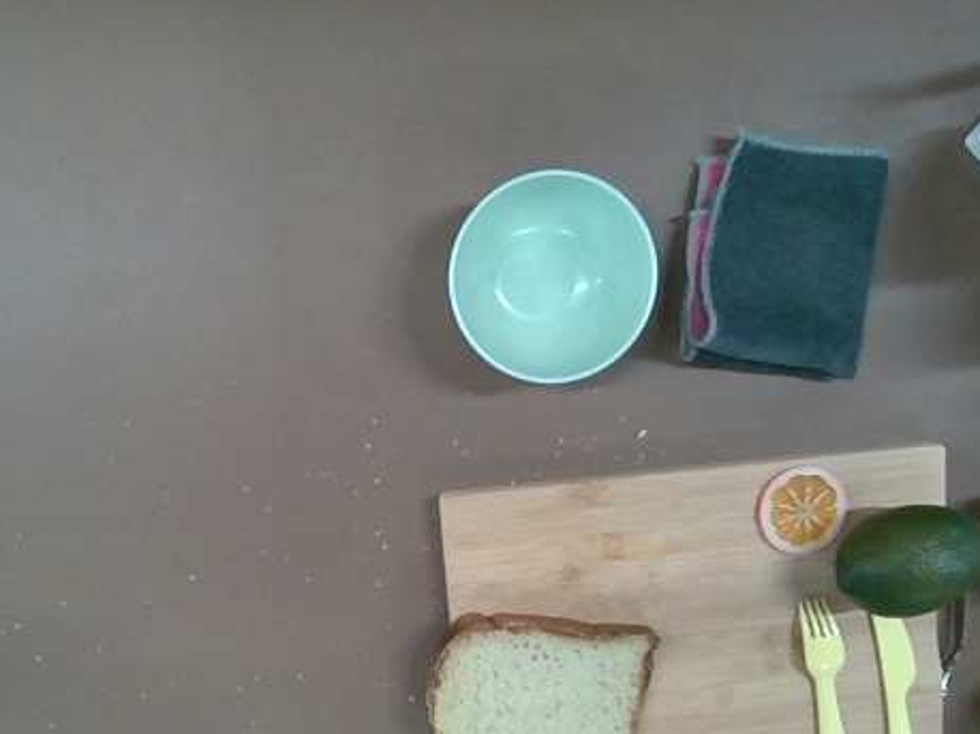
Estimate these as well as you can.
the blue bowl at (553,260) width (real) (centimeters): 12
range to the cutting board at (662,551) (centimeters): 54
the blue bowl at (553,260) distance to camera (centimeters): 51
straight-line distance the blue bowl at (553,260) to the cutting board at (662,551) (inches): 8
